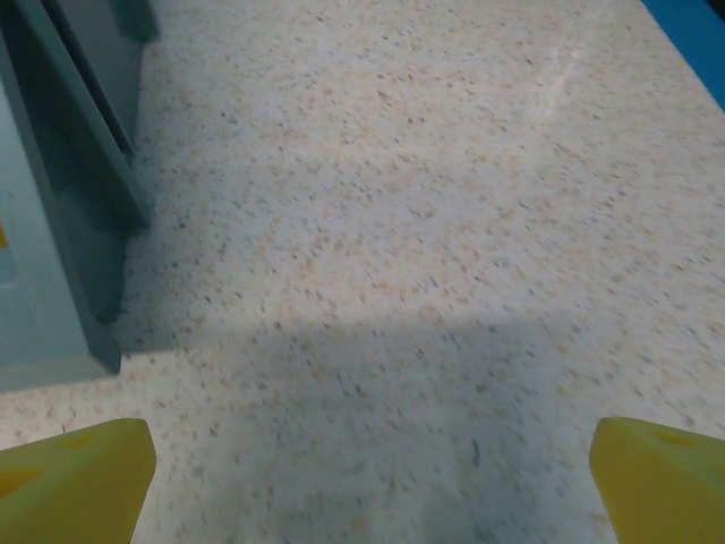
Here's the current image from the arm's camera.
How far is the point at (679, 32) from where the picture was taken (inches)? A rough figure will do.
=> 13 inches
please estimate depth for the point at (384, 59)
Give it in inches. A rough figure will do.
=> 11 inches
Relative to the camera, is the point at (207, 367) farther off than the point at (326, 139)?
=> No
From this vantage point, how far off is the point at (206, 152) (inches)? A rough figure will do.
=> 9 inches
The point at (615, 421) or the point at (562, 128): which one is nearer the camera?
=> The point at (615, 421)
